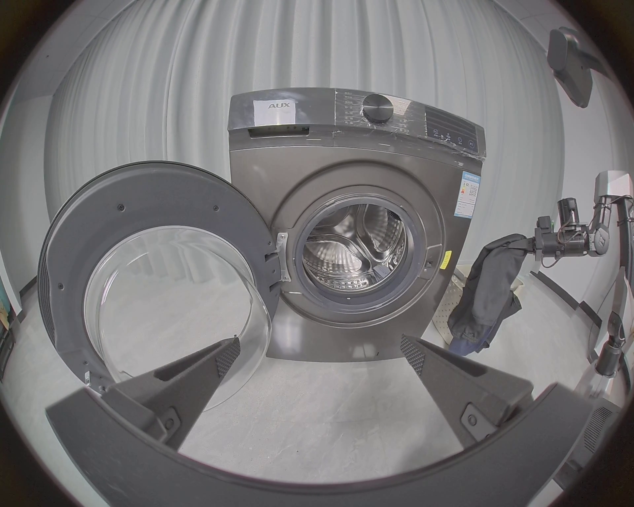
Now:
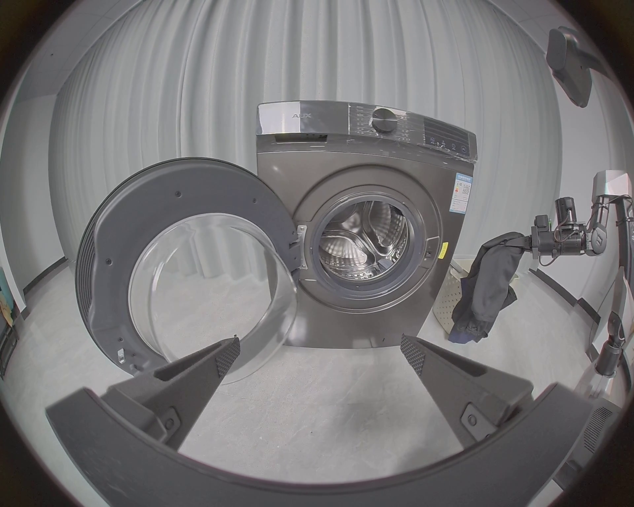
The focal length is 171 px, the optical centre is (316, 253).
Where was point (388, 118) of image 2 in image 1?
[383, 105]
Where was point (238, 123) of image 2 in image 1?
[225, 121]
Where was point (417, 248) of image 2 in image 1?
[416, 257]
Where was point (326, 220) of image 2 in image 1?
[310, 226]
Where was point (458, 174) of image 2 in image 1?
[464, 173]
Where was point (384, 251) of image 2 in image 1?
[381, 256]
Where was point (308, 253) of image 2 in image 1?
[290, 264]
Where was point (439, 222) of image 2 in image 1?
[441, 228]
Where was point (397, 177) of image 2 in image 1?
[394, 175]
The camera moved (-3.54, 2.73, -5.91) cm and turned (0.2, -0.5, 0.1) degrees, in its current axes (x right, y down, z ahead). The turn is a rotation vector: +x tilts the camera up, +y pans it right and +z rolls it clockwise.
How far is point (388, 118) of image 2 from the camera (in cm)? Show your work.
Same point in image 1: (383, 105)
Lens distortion: too large to triangulate
Depth ≈ 30.2 cm
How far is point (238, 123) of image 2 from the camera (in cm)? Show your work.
Same point in image 1: (225, 121)
Lens distortion: too large to triangulate
Depth ≈ 71.0 cm
